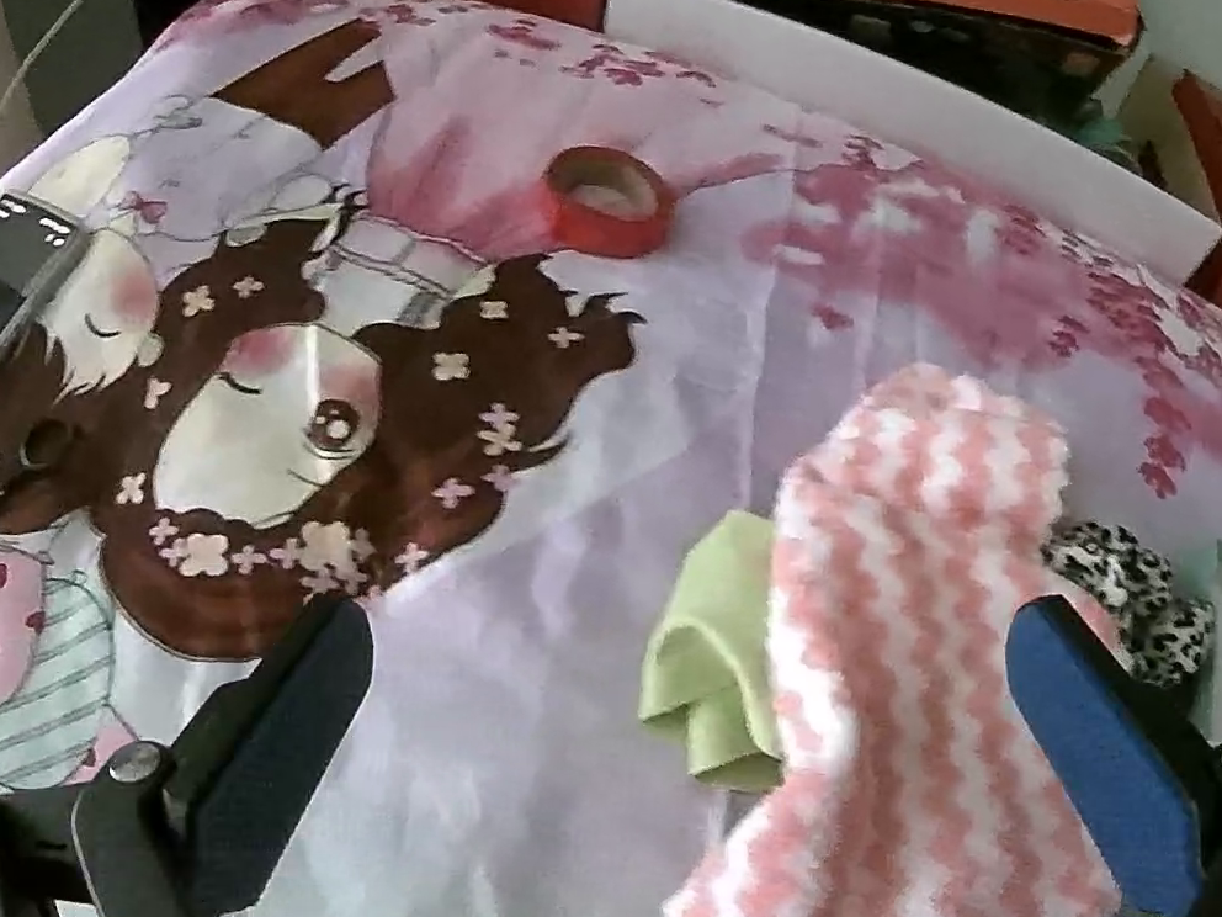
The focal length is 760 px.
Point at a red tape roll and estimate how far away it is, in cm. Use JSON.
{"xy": [609, 202], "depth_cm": 31.6}
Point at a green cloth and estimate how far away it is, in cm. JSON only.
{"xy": [704, 680], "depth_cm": 18.9}
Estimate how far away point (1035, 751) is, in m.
0.162
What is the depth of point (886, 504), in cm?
20.0
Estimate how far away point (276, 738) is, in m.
0.075
